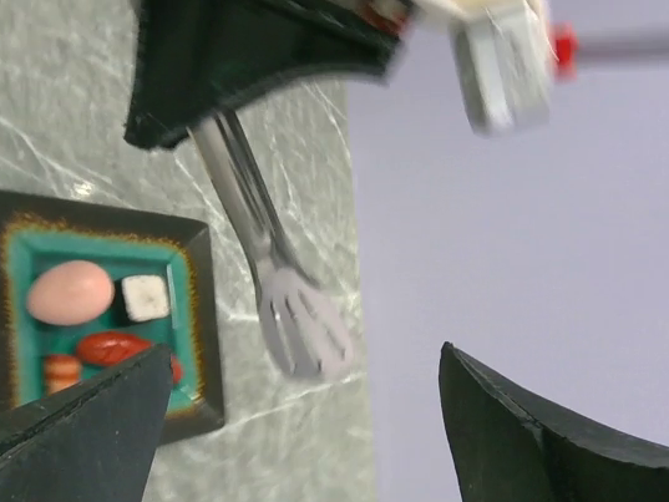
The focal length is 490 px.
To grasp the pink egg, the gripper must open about 6.1 centimeters.
